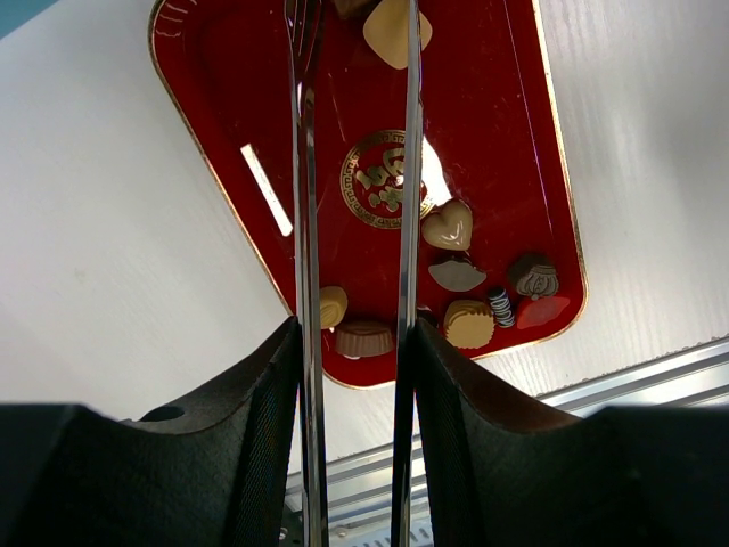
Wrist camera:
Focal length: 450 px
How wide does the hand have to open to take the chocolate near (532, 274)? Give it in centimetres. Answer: 2.6 centimetres
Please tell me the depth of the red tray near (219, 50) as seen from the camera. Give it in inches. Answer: 8.5 inches
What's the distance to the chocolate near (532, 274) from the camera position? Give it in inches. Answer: 10.0 inches
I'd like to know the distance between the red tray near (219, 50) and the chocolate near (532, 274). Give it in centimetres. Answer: 20.2 centimetres
